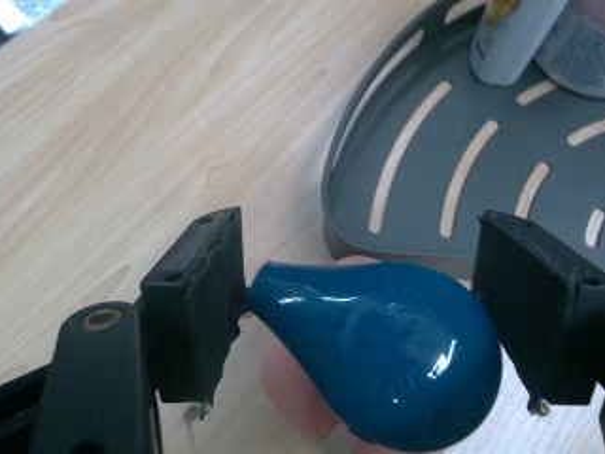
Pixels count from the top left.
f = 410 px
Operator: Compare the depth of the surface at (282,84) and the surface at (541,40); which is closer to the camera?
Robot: The surface at (541,40).
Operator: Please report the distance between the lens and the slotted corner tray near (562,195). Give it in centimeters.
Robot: ~23 centimeters.
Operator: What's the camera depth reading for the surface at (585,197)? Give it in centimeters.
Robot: ~23 centimeters.
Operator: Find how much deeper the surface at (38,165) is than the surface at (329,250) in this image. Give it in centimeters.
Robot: ~4 centimeters.
